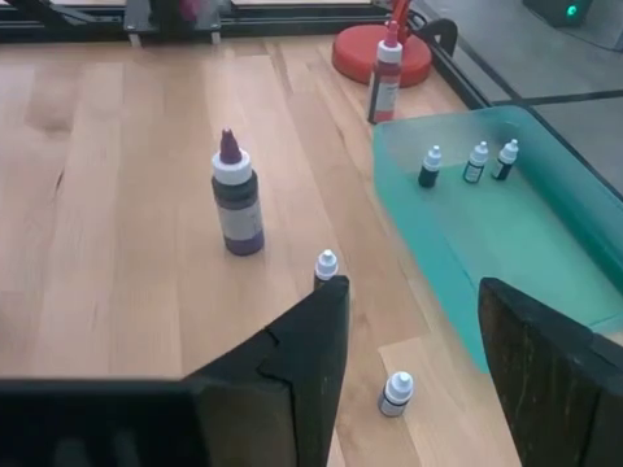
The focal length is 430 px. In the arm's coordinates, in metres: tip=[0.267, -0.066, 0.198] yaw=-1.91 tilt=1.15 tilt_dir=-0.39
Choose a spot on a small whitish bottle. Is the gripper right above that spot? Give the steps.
Small whitish bottle: pixel (397, 391)
Going straight down, the gripper lands: below the image
Error right in the image ≈ 0.023 m
Error up in the image ≈ 0.057 m
Image right, in the arm's axes = (cos(yaw), sin(yaw)) = (cos(-1.91), sin(-1.91)) = (-0.333, -0.943)
Image up, in the arm's axes = (-sin(yaw), cos(yaw)) = (0.943, -0.333)
Move = error right × image right + error up × image up = 0.023 × (-0.333, -0.943) + 0.057 × (0.943, -0.333) = (0.046, -0.041) m
New position = tip + move = (0.267, -0.066) + (0.046, -0.041) = (0.313, -0.107) m
Length of the move = √(0.046² + (-0.041)²) = 0.062 m
Lined up (within 0.02 m)? 0.062 ≥ 0.02, so no
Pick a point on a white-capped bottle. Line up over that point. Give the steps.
White-capped bottle: pixel (508, 155)
Going straight down, the gripper lands: below the image
Error right in the image ≈ 0.152 m
Error up in the image ≈ 0.320 m
Image right, in the arm's axes = (cos(yaw), sin(yaw)) = (cos(-1.91), sin(-1.91)) = (-0.333, -0.943)
Image up, in the arm's axes = (-sin(yaw), cos(yaw)) = (0.943, -0.333)
Move = error right × image right + error up × image up = 0.152 × (-0.333, -0.943) + 0.320 × (0.943, -0.333) = (0.251, -0.250) m
New position = tip + move = (0.267, -0.066) + (0.251, -0.250) = (0.518, -0.316) m
Length of the move = √(0.251² + (-0.250)²) = 0.354 m
Lined up before moving (within 0.02 m)? 0.354 ≥ 0.02, so no
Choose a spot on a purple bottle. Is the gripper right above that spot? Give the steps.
Purple bottle: pixel (234, 179)
Going straight down, the gripper lands: below the image
Error right in the image ≈ -0.102 m
Error up in the image ≈ 0.184 m
Image right, in the arm's axes = (cos(yaw), sin(yaw)) = (cos(-1.91), sin(-1.91)) = (-0.333, -0.943)
Image up, in the arm's axes = (-sin(yaw), cos(yaw)) = (0.943, -0.333)
Move = error right × image right + error up × image up = -0.102 × (-0.333, -0.943) + 0.184 × (0.943, -0.333) = (0.207, 0.035) m
New position = tip + move = (0.267, -0.066) + (0.207, 0.035) = (0.474, -0.031) m
Length of the move = √(0.207² + 0.035²) = 0.210 m
Lined up (within 0.02 m)? 0.210 ≥ 0.02, so no
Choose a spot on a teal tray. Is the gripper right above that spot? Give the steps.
Teal tray: pixel (539, 231)
Going straight down, the gripper lands: below the image
Error right in the image ≈ 0.182 m
Error up in the image ≈ 0.244 m
Image right, in the arm's axes = (cos(yaw), sin(yaw)) = (cos(-1.91), sin(-1.91)) = (-0.333, -0.943)
Image up, in the arm's axes = (-sin(yaw), cos(yaw)) = (0.943, -0.333)
Move = error right × image right + error up × image up = 0.182 × (-0.333, -0.943) + 0.244 × (0.943, -0.333) = (0.169, -0.253) m
New position = tip + move = (0.267, -0.066) + (0.169, -0.253) = (0.436, -0.319) m
Length of the move = √(0.169² + (-0.253)²) = 0.304 m
Lined up (within 0.02 m)? 0.304 ≥ 0.02, so no
